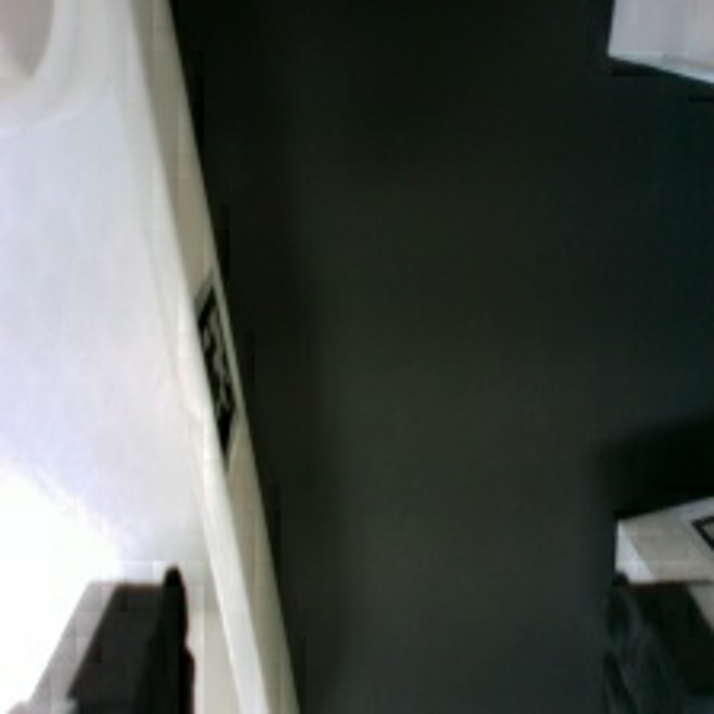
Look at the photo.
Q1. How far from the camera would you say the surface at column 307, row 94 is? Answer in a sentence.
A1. Looking through the camera, the surface at column 307, row 94 is about 0.131 m away.

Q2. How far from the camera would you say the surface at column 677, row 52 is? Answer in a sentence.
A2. Looking through the camera, the surface at column 677, row 52 is about 0.141 m away.

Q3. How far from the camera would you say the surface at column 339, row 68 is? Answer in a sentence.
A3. Looking through the camera, the surface at column 339, row 68 is about 0.131 m away.

